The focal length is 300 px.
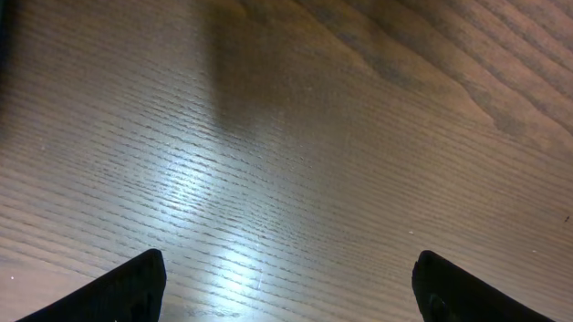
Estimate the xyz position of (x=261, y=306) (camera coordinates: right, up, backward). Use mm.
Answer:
(-18, -103, -208)

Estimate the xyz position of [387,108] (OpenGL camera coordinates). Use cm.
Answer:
(5.9, 3.1, -17.3)

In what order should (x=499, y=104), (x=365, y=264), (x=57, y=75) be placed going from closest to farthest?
(x=57, y=75) < (x=499, y=104) < (x=365, y=264)

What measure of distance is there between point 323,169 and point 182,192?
0.085 m

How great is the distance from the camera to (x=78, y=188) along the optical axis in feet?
0.554

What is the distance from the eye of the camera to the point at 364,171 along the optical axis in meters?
0.184

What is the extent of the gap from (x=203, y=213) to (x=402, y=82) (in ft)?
0.464

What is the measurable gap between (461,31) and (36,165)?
24.7 cm

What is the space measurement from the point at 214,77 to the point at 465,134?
6.10 inches

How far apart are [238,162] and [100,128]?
3.02 inches

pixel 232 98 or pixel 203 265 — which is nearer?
pixel 232 98

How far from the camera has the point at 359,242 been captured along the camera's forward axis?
0.200m

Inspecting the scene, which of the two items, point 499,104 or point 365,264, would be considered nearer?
point 499,104

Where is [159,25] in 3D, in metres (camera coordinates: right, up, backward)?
(-0.064, 0.068, -0.148)

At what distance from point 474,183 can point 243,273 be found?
165 millimetres

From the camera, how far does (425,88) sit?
172 mm

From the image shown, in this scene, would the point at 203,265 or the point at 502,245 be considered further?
the point at 502,245

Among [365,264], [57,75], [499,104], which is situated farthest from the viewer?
[365,264]

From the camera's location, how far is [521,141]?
0.621 ft

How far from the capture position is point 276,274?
0.201 metres

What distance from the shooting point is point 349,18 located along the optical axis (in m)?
0.156

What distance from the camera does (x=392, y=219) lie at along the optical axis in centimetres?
19.7

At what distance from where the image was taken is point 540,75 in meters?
0.177
